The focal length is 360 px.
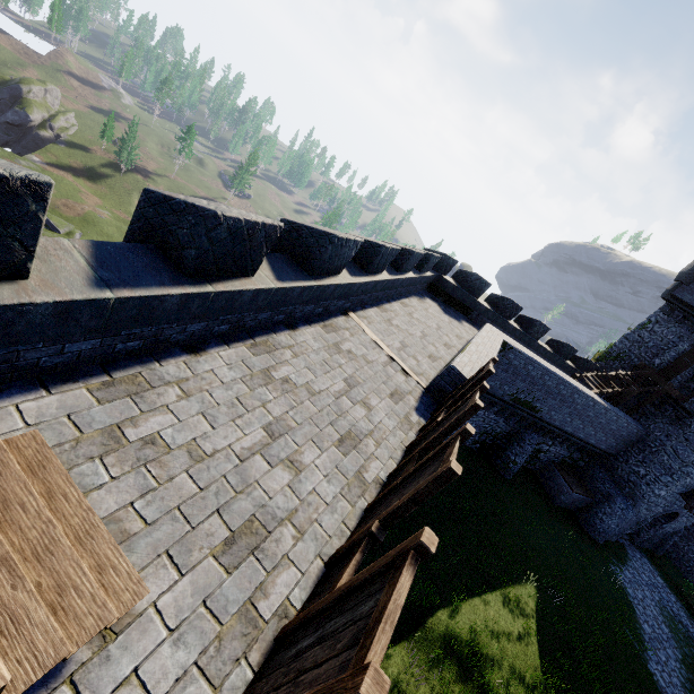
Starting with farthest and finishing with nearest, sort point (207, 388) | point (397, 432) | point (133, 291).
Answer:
point (397, 432)
point (207, 388)
point (133, 291)

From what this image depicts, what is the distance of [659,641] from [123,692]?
2745cm

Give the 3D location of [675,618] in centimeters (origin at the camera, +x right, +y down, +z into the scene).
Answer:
(2021, 1672, 2214)

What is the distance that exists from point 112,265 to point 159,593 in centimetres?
330

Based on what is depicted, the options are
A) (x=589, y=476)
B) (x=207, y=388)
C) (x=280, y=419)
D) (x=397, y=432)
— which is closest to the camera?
(x=207, y=388)

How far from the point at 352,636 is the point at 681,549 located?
141ft

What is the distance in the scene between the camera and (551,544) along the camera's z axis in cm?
1943

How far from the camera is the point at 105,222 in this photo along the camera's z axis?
2105 inches

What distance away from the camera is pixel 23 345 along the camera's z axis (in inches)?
130

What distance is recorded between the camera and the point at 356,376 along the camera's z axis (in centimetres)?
775

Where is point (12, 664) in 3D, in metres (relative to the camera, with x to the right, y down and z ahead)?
(-1.89, 1.80, 2.04)

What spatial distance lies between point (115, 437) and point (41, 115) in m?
84.8

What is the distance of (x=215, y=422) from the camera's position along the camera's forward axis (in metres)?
4.65

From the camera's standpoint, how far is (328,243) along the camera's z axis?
698 centimetres

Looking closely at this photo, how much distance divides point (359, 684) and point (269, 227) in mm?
4936

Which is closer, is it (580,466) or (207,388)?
(207,388)

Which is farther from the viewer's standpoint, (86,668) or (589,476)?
(589,476)

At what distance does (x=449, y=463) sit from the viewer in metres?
3.45

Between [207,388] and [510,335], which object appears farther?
[510,335]

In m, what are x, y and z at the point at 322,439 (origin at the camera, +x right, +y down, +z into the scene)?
(-0.38, 1.44, 5.66)

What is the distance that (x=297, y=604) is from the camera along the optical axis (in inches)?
143

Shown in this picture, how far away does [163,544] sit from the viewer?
331cm

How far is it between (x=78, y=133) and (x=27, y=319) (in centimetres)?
8913
